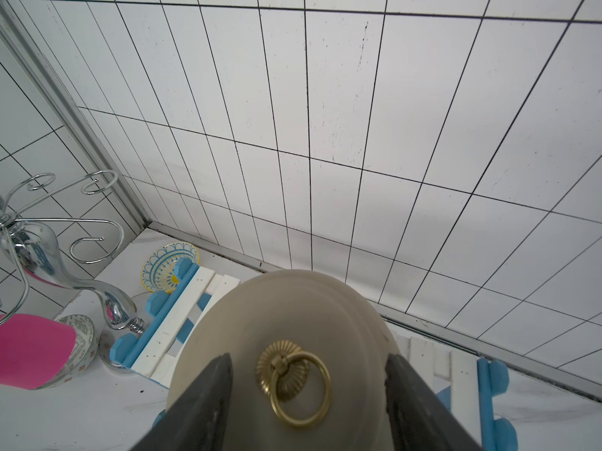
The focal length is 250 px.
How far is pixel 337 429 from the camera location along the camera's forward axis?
8.6cm

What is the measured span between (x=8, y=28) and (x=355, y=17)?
1.873 feet

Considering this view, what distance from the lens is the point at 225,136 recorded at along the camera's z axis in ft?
1.33

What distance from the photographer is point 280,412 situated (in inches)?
3.36

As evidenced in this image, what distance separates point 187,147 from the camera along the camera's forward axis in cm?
46.3

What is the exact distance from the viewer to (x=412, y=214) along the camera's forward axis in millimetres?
356

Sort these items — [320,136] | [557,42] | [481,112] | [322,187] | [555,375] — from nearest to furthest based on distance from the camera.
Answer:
[557,42], [481,112], [320,136], [322,187], [555,375]

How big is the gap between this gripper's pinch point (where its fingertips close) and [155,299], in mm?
205

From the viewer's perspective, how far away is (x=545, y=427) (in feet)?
1.26

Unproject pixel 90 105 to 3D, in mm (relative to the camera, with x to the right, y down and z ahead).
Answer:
(-406, -217, 501)

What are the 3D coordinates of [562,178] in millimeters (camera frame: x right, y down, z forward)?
(266, -45, 248)

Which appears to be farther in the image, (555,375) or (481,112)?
(555,375)

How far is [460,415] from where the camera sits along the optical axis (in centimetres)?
18.0

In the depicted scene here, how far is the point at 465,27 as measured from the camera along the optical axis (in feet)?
0.68

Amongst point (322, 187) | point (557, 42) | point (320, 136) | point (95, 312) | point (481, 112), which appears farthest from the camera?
point (95, 312)

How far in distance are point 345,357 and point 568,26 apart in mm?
276

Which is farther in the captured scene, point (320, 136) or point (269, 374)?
point (320, 136)

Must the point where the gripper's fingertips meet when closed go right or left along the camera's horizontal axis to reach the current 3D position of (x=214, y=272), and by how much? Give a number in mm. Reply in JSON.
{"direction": "left", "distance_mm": 95}

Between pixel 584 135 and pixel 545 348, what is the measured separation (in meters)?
0.38

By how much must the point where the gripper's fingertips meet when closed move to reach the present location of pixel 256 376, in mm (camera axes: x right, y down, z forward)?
(-20, 2, 1)

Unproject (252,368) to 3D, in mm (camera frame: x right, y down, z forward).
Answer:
(-19, 52, 98)

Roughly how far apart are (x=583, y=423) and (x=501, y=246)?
1.063 ft

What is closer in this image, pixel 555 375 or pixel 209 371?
pixel 209 371

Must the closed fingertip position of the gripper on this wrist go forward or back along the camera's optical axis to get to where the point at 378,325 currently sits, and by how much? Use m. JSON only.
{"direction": "forward", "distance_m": 0.018}

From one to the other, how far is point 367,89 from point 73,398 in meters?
0.66

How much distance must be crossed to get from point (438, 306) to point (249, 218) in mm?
403

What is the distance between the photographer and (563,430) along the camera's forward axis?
0.38 metres
